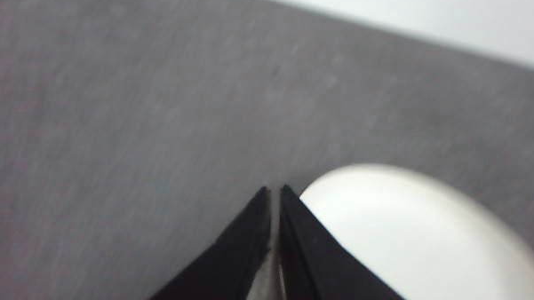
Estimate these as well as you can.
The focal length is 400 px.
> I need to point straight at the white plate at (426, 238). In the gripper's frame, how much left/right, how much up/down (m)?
0.125 metres to the right, 0.156 metres down
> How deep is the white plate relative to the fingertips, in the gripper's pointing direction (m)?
roughly 0.174 metres
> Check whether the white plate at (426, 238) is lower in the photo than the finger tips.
yes
